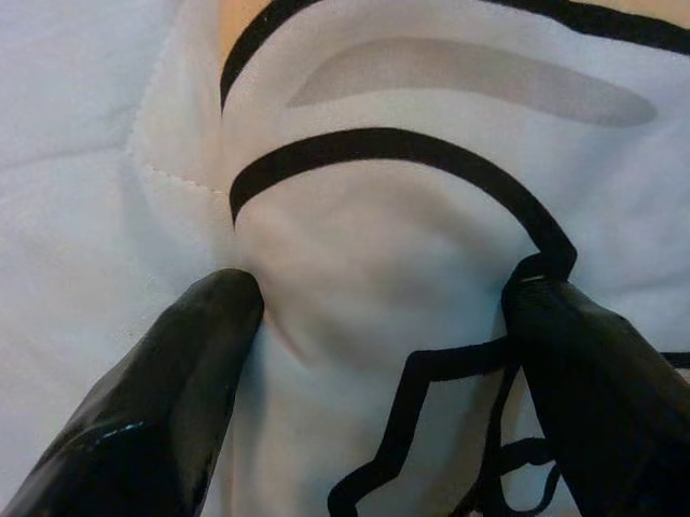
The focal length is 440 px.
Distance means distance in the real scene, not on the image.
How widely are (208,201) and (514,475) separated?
0.092 metres

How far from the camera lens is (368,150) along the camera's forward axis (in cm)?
7.7

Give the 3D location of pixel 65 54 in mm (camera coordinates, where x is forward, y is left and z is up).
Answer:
(109, 70, 51)

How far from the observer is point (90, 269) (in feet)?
0.344

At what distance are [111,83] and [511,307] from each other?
0.344 feet

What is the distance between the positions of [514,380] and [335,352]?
3.8cm

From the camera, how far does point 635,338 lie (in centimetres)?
6.8

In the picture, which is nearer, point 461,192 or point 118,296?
point 461,192

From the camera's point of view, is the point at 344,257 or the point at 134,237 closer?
the point at 344,257

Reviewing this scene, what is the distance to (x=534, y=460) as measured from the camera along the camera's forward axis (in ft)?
0.320

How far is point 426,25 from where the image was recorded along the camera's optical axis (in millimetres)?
73

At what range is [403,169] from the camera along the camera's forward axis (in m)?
0.078

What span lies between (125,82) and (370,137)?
0.219 feet

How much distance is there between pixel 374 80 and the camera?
0.249 feet

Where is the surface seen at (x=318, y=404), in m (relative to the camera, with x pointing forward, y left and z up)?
(0.088, 0.006, -0.029)

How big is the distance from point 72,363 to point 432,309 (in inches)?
3.40

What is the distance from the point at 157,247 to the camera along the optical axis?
103mm

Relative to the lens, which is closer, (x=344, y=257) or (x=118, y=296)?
(x=344, y=257)

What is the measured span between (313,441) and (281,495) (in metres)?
0.015

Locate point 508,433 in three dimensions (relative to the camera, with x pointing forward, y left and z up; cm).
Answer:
(9.4, -3.4, -3.7)

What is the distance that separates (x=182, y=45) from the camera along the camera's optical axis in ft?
0.334
